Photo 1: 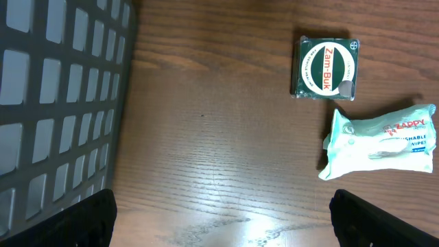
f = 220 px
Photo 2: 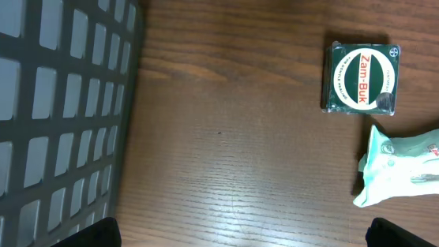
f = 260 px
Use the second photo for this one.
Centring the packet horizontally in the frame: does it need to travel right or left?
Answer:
Left
